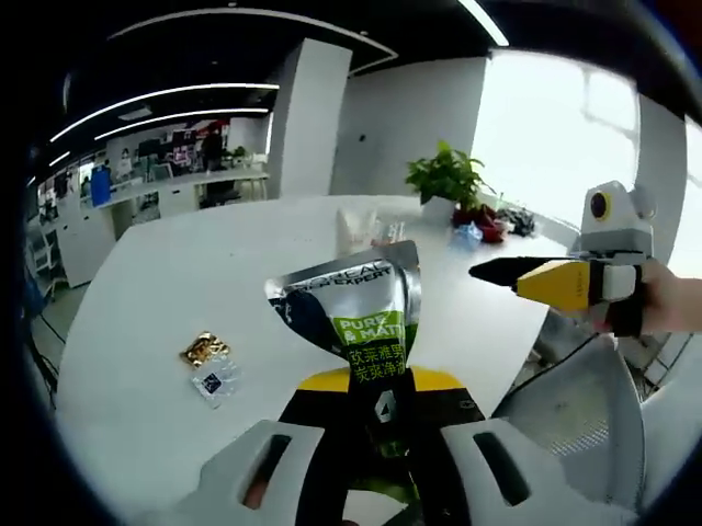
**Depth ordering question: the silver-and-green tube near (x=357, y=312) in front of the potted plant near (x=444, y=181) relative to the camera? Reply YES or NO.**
YES

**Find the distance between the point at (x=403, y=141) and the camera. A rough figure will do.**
roughly 2602 millimeters

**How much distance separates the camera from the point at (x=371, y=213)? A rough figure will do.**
roughly 292 millimeters

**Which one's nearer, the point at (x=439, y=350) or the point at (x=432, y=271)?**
the point at (x=439, y=350)

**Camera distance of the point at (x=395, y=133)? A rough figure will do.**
roughly 2642 millimeters

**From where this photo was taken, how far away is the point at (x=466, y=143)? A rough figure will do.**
roughly 2063 millimeters

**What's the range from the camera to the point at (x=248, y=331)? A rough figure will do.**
roughly 309 millimeters

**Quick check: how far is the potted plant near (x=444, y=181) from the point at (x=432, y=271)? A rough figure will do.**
roughly 477 millimeters

